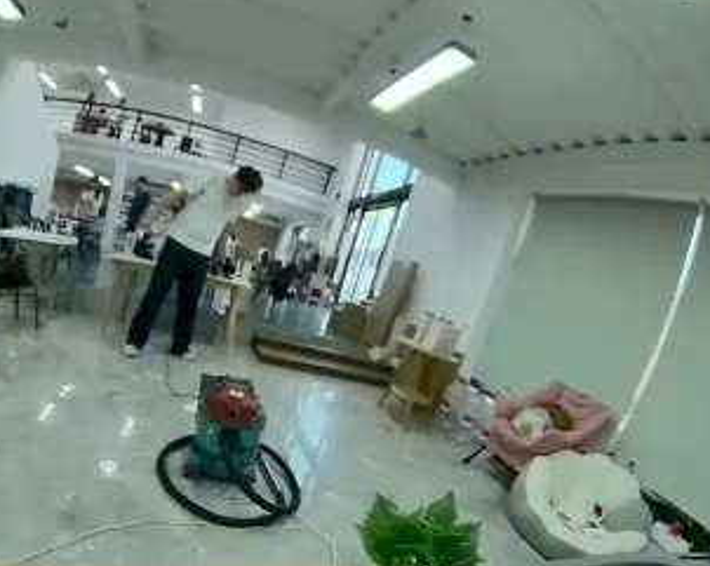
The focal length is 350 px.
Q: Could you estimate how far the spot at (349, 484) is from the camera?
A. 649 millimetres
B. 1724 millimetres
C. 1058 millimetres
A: B.
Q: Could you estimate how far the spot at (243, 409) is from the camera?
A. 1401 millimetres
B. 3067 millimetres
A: A.
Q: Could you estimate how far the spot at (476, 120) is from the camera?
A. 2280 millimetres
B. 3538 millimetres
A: B.
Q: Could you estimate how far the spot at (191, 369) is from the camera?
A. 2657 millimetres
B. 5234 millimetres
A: A.
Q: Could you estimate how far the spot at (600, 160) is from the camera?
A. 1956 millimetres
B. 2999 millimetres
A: B.
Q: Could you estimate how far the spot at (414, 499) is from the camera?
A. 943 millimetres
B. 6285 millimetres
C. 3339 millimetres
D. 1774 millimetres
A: D.
